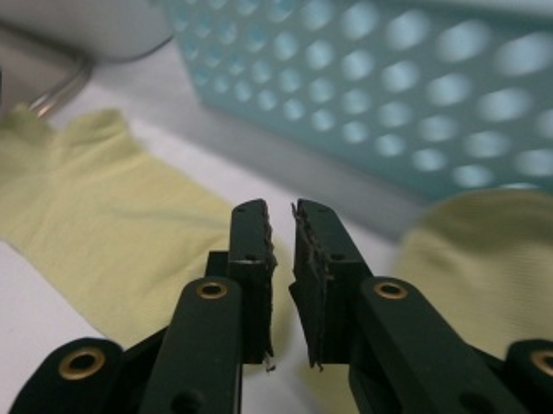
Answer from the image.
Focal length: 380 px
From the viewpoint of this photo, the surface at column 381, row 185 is 16.3 cm away.
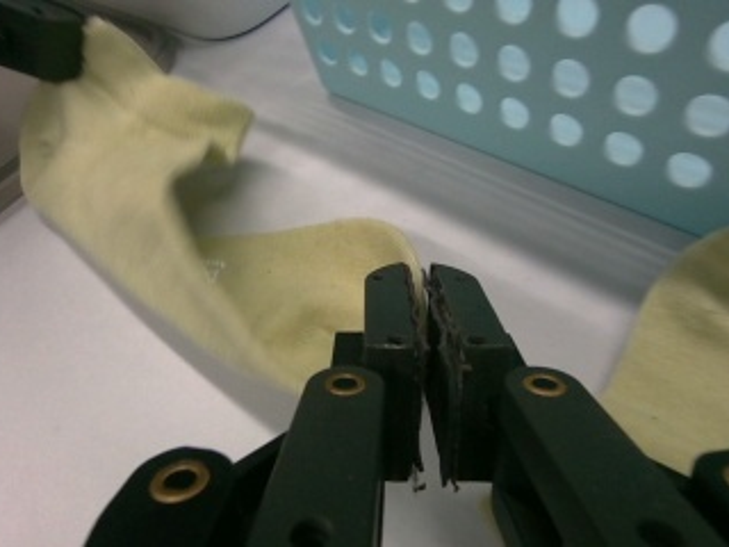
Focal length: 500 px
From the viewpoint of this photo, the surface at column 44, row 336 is 15.8 cm away.
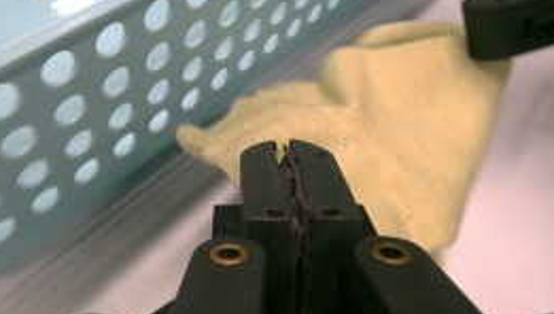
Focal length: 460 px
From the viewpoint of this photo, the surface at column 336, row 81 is 15.4 cm away.
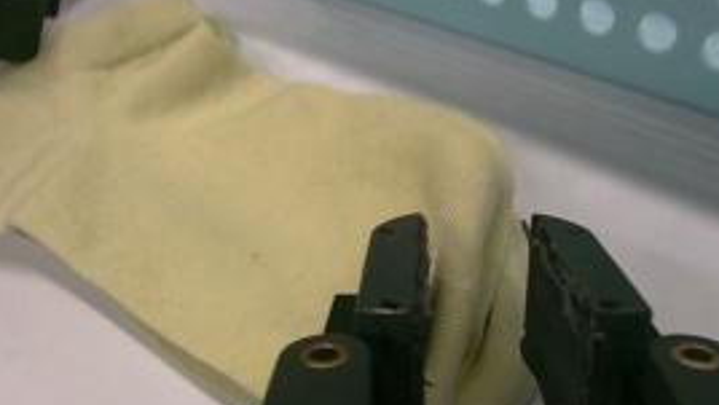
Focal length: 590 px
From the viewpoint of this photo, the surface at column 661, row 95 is 14.1 cm away.
